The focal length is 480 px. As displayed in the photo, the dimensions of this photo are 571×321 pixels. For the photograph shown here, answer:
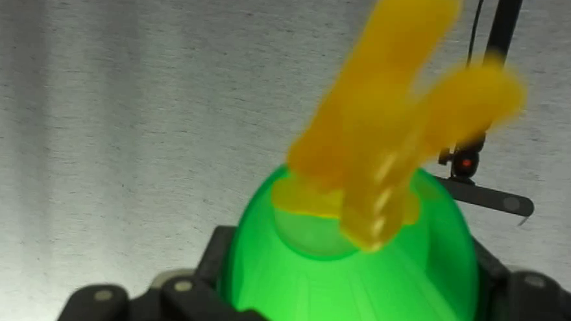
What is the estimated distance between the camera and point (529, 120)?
0.92m

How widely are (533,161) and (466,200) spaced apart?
1.329 ft

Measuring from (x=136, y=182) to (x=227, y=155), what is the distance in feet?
0.73

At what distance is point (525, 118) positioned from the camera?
923mm

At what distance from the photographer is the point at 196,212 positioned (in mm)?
1024

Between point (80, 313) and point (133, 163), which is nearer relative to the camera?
point (80, 313)

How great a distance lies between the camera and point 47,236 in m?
1.10

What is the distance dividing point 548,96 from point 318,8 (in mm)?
442

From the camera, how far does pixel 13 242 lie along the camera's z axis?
3.704ft

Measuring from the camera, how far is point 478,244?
146 millimetres

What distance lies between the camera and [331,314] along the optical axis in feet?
0.49

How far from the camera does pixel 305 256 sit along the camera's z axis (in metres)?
0.15

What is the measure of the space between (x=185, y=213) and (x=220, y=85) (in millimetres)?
290

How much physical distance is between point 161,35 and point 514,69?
67.6cm

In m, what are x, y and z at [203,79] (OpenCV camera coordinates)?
(-0.170, -0.166, 0.975)

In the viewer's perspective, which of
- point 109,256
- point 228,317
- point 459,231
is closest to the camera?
point 228,317

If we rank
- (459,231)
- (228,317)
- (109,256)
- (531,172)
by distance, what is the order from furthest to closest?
1. (109,256)
2. (531,172)
3. (459,231)
4. (228,317)

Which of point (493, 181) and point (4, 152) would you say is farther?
point (4, 152)

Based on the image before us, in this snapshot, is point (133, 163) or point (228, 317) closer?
point (228, 317)

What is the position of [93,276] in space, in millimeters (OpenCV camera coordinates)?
(-461, 278, 1091)

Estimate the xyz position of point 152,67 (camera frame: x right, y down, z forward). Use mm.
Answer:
(-280, -195, 989)

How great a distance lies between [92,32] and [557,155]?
0.95m

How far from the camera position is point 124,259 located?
42.20 inches
